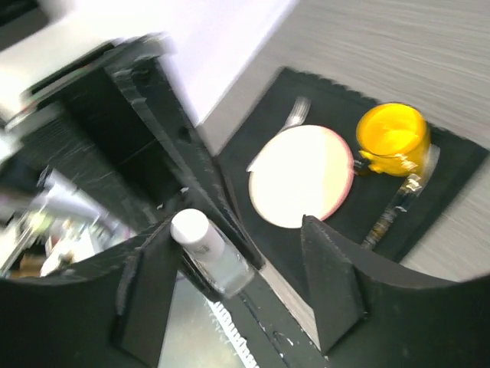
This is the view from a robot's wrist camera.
From the camera's view, if a tape measure were pulled out from the gripper to reach the yellow cup near <393, 132>, which way would it extend, right or left?
[1] right
[2] left
[1] right
Passing an item from the spot of the bottle near <227, 270> to the spot of the yellow cup near <393, 132>, which image direction does it move: right or left?
[1] right
[2] left
[1] right
Is the sign of range_to(the yellow cup near <393, 132>) minus range_to(the bottle near <227, 270>) positive or negative?
[1] positive
[2] negative
[1] positive
Would a line sliding down from the top of the photo reach the yellow cup near <393, 132> before the bottle near <227, 270>?
[1] no
[2] yes
[2] yes
